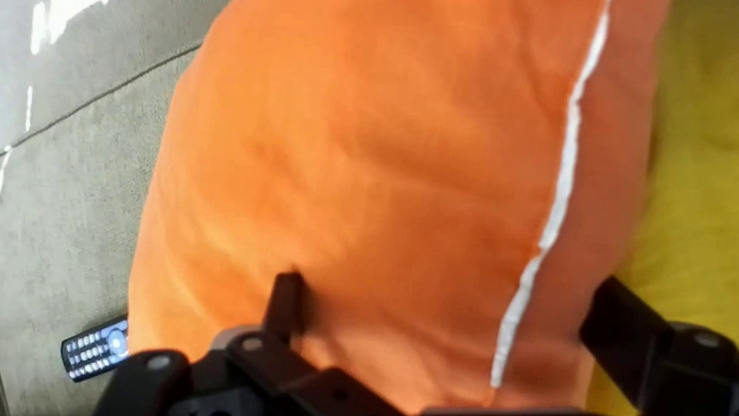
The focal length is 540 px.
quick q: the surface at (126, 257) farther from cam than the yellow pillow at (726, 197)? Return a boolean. True
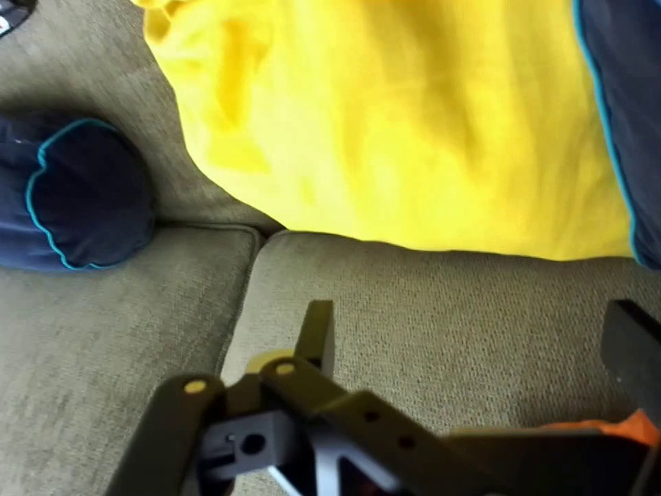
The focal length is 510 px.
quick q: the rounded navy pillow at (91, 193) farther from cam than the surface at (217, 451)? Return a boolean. True
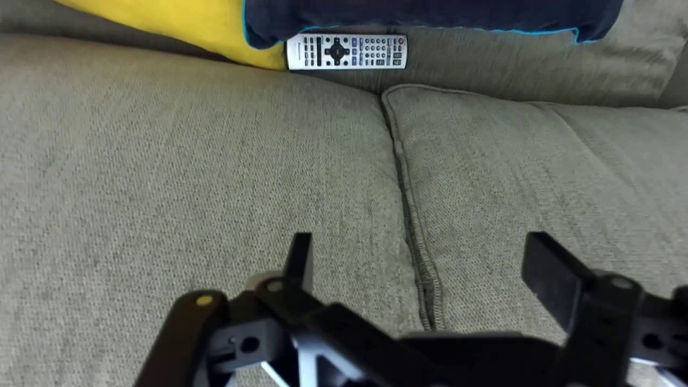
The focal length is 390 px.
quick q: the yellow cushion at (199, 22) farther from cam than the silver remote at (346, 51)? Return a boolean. False
